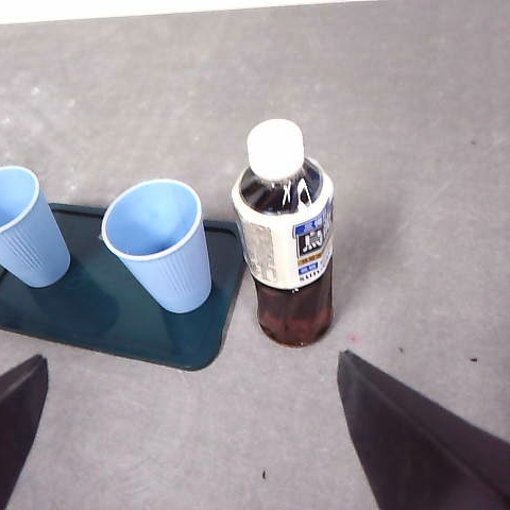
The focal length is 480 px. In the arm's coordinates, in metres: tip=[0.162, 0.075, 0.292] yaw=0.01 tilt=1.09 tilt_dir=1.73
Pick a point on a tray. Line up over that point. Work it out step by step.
Tray: pixel (111, 320)
Going straight down, the gripper lands: below the picture
Error right in the picture ≈ -0.151 m
Error up in the picture ≈ 0.189 m
Picture right, in the arm's axes = (cos(yaw), sin(yaw)) = (cos(0.01), sin(0.01)) = (1.000, 0.010)
Picture up, in the arm's axes = (-sin(yaw), cos(yaw)) = (-0.010, 1.000)
Move = error right × picture right + error up × picture up = -0.151 × (1.000, 0.010) + 0.189 × (-0.010, 1.000) = (-0.153, 0.187) m
Goal = tip + move = (0.162, 0.075) + (-0.153, 0.187) = (0.009, 0.262) m
Length of the move = √((-0.153)² + 0.187²) = 0.242 m
Lined up already (within 0.02 m)? 0.242 ≥ 0.02, so no
